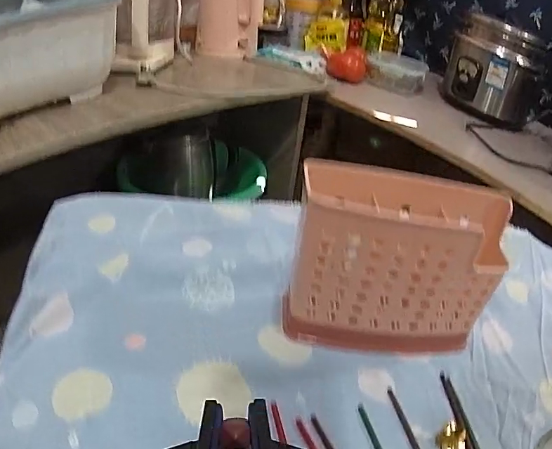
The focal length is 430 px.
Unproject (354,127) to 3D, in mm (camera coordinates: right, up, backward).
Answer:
(193, 242, -1041)

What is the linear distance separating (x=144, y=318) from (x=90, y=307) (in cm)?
5.3

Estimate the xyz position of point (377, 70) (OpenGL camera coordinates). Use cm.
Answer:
(25.4, 38.8, -101.4)

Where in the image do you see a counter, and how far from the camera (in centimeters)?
(164, 97), 71.0 centimeters

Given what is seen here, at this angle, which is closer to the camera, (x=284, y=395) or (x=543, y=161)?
(x=284, y=395)

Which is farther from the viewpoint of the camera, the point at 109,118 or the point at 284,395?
the point at 109,118

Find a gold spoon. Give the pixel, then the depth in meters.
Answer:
(452, 441), 0.300 meters

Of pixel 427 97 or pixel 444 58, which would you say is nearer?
pixel 427 97

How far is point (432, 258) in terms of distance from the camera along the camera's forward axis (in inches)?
12.58

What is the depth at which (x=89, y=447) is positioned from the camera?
262 mm

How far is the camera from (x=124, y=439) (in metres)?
0.274

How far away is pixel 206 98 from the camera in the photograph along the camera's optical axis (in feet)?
2.348

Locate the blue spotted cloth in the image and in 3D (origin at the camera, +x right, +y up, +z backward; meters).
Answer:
[122,329], at (-0.138, -0.092, -0.362)

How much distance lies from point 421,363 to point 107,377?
280 mm

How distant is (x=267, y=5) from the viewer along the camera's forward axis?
1129 millimetres

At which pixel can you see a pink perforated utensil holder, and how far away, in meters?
(396, 265), 0.327 meters

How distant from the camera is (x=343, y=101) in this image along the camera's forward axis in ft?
2.938

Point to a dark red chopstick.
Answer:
(236, 434)

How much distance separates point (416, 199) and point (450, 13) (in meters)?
1.167

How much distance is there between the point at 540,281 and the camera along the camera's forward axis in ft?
1.586

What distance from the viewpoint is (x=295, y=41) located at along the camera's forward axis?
1118mm

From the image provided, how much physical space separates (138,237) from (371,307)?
257 millimetres

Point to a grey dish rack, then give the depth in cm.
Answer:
[3,48], 50.1 cm
